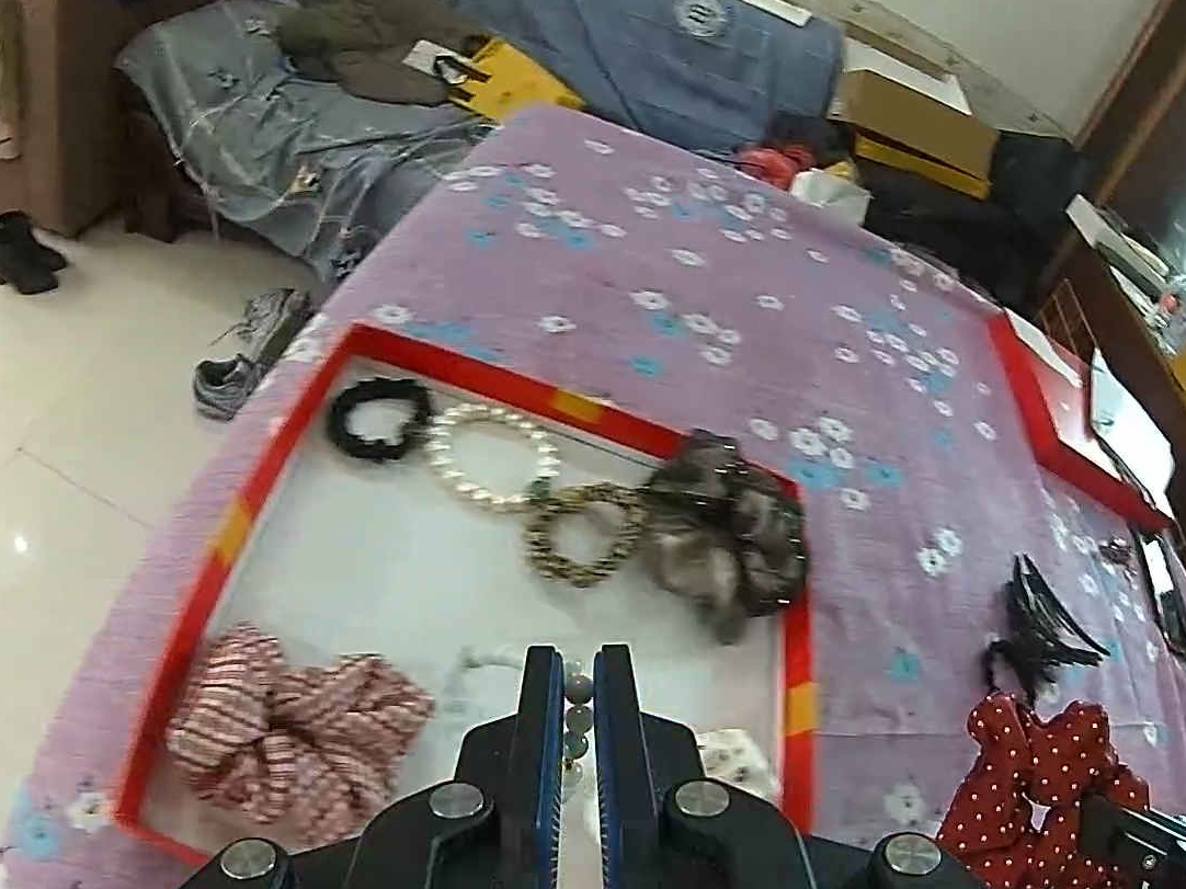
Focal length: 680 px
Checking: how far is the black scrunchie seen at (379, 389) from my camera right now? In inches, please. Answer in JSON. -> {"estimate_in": 13.1}
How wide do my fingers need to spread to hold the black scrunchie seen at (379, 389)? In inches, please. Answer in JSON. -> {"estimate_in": 2.1}
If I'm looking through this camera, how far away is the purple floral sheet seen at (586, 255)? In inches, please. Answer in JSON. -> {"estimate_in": 19.4}
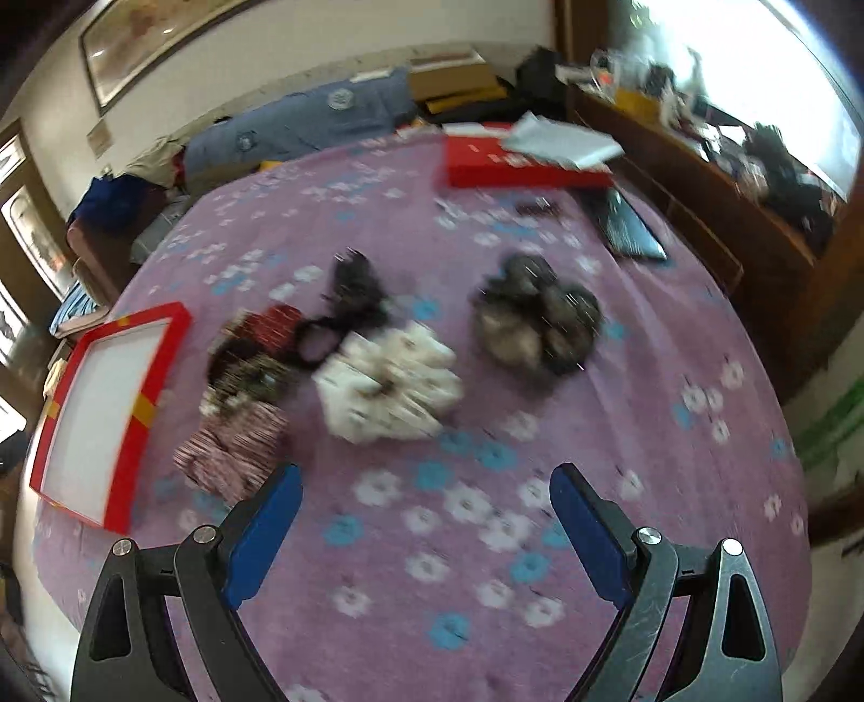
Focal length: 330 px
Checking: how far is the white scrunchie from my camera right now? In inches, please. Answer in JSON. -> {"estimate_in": 7.9}
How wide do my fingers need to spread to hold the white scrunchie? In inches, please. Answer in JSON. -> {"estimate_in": 3.2}
